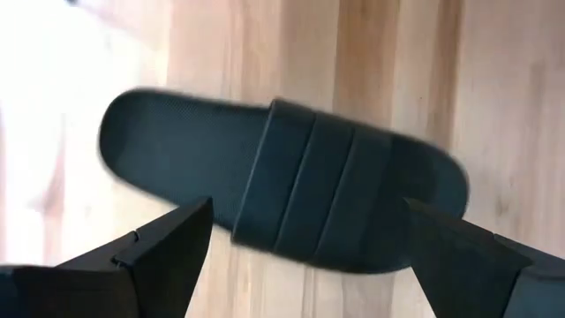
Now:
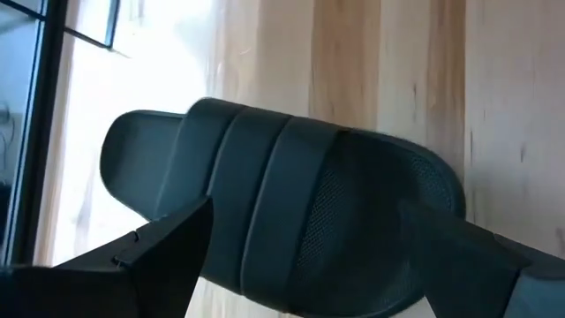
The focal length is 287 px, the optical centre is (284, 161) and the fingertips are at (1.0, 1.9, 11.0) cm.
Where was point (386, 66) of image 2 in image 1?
[399, 73]
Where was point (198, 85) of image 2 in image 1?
[211, 66]
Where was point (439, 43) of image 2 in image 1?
[440, 61]
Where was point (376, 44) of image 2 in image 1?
[393, 53]
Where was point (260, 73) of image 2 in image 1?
[284, 64]
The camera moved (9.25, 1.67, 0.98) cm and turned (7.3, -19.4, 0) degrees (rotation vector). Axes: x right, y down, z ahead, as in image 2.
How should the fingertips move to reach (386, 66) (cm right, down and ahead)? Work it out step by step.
In image 1: (399, 73)
Lens distortion: small
Corrected for the turn = (399, 73) rotated by (-7.3, 19.4, 0) degrees = (528, 97)
Shift in x = 528 − 386 = 142 px
Pixels from centre = 528 − 284 = 244 px
Depth = (focal length × move right − pixels from centre × move ahead) / shift = (287 × 9.25 − 244 × 0.98) / 142 = (2654.75 − 239.12) / 142 = 2415.63 / 142 = 17.0 cm
Right of the camera = (x − centre x) × depth / focal length = (386 − 284) × 17.0 / 287 = 6.0 cm
Down from the camera = (y − centre y) × depth / focal length = (66 − 161) × 17.0 / 287 = -5.6 cm
From the fingertips = (right, down, depth) − fingertips = (6.0, -5.6, 17.0) − (1.0, 1.9, 11.0) = (5.0, -7.5, 6.0) cm
Between the fingers? no
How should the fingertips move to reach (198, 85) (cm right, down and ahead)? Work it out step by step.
In image 1: (211, 66)
Lens distortion: small
Corrected for the turn = (211, 66) rotated by (-7.3, 19.4, 0) degrees = (311, 107)
Shift in x = 311 − 198 = 113 px
Pixels from centre = 311 − 284 = 27 px
Depth = (focal length × move right − pixels from centre × move ahead) / shift = (287 × 9.25 − 27 × 0.98) / 113 = (2654.75 − 26.46) / 113 = 2628.29 / 113 = 23.3 cm
Right of the camera = (x − centre x) × depth / focal length = (198 − 284) × 23.3 / 287 = -7.0 cm
Down from the camera = (y − centre y) × depth / focal length = (85 − 161) × 23.3 / 287 = -6.2 cm
From the fingertips = (right, down, depth) − fingertips = (-7.0, -6.2, 23.3) − (1.0, 1.9, 11.0) = (-8.0, -8.1, 12.3) cm
Between the fingers? no
